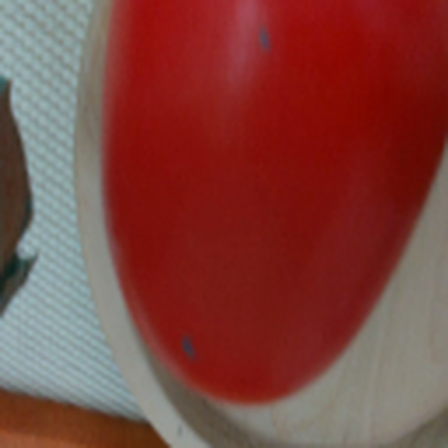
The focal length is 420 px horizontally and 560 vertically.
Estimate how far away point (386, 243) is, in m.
0.054
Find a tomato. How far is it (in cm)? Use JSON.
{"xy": [271, 166], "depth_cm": 4.7}
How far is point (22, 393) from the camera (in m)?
0.124
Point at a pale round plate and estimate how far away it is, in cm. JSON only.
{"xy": [393, 379], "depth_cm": 11.3}
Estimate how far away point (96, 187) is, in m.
0.086
